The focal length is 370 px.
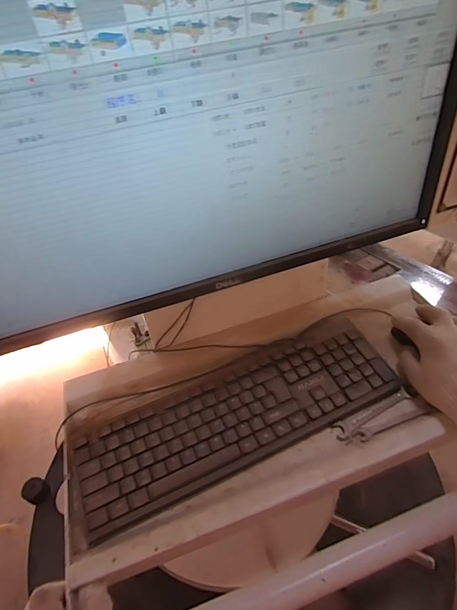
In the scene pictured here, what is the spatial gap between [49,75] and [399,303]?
578 millimetres

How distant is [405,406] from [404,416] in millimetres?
17

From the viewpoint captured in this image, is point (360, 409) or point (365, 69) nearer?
point (365, 69)

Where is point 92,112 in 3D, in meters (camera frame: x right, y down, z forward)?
(-0.099, -0.139, 0.266)

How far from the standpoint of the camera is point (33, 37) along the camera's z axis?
0.232 m

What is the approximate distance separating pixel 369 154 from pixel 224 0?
18.9cm

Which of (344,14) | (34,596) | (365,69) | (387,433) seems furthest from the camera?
(387,433)

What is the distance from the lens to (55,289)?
1.134 ft

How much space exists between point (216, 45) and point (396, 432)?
0.450 meters

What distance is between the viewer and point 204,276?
0.395 meters

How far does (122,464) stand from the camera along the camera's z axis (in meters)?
0.441

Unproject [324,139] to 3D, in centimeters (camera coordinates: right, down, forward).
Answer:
(8.8, -15.1, 33.6)

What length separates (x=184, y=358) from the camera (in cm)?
55.9

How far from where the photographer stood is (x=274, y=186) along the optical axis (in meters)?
0.346

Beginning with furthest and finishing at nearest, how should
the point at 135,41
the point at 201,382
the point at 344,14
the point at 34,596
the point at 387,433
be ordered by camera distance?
the point at 201,382, the point at 387,433, the point at 34,596, the point at 344,14, the point at 135,41

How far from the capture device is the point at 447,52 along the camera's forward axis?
328 mm

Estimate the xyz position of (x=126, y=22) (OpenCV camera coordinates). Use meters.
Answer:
(-0.068, -0.187, 0.242)

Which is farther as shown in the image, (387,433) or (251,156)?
(387,433)

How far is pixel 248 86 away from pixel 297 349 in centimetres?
34.7

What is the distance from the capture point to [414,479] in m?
0.625

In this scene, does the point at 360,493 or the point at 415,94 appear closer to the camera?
the point at 415,94

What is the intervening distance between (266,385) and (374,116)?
1.098 feet

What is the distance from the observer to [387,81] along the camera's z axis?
325 millimetres
